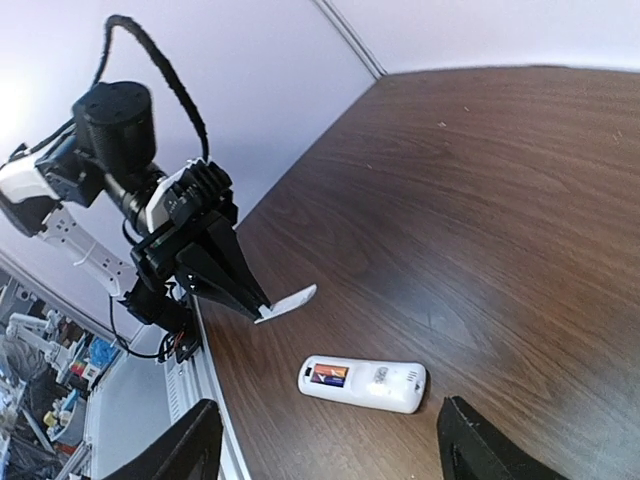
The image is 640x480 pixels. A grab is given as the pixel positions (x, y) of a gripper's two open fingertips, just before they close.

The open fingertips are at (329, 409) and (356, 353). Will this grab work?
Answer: Yes

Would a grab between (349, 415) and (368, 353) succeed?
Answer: Yes

